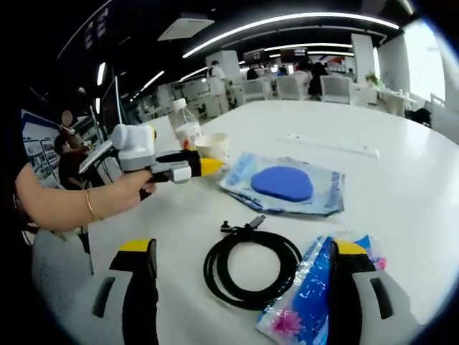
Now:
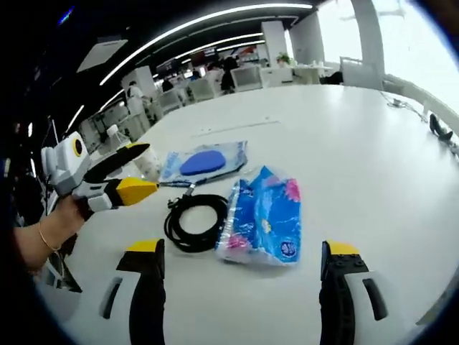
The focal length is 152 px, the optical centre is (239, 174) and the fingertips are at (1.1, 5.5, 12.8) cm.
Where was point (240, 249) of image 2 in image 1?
[287, 335]
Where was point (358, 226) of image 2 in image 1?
out of view
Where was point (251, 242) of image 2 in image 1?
[306, 330]
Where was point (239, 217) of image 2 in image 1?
[311, 290]
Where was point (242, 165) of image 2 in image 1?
[335, 212]
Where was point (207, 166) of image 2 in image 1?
[288, 191]
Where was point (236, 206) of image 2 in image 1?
[310, 270]
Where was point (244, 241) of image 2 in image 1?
[298, 321]
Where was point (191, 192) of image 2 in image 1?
[258, 224]
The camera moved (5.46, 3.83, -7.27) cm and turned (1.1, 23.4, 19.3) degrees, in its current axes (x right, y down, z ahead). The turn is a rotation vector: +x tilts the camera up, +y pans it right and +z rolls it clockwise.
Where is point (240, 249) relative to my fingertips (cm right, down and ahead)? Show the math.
Same point in image 1: (287, 335)
Lens distortion: too large to triangulate
Depth by eye: about 15.0 cm
Right of the camera: about 0.1 cm
Down from the camera: about 8.1 cm
Offset = (right, down, depth) - fingertips = (0.1, 8.1, 15.0) - (1.1, 5.5, 12.8) = (-1.0, 2.6, 2.2) cm
Between the fingers? no
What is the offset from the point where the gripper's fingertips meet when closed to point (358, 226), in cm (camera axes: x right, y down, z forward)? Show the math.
Same point in image 1: out of view, so can't triangulate
Depth by eye: about 15.6 cm
Right of the camera: about 16.7 cm
Down from the camera: about 7.3 cm
Offset = (right, down, depth) - fingertips = (16.7, 7.3, 15.6) - (1.1, 5.5, 12.8) = (15.6, 1.8, 2.8) cm
Between the fingers? no
